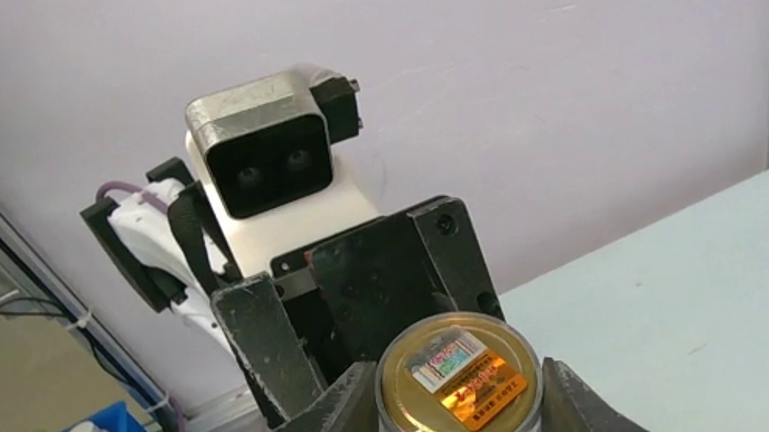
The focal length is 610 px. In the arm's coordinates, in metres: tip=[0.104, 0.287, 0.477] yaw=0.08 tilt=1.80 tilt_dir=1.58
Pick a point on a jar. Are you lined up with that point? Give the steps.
Jar: pixel (460, 378)
Where the gripper would land, going straight down: (460, 373)
Offset right in the picture ≈ 0.002 m
Offset up in the picture ≈ -0.005 m
Picture right, in the arm's axes = (cos(yaw), sin(yaw)) = (cos(0.08), sin(0.08)) = (0.997, 0.080)
Picture up, in the arm's axes = (-sin(yaw), cos(yaw)) = (-0.080, 0.997)
Move = offset right × picture right + offset up × picture up = 0.002 × (0.997, 0.080) + (-0.005) × (-0.080, 0.997) = (0.002, -0.005) m
New position = tip + move = (0.104, 0.287) + (0.002, -0.005) = (0.106, 0.282) m
Distance to move = √(0.002² + (-0.005)²) = 0.005 m
Lined up (within 0.02 m)? 0.005 < 0.02, so yes
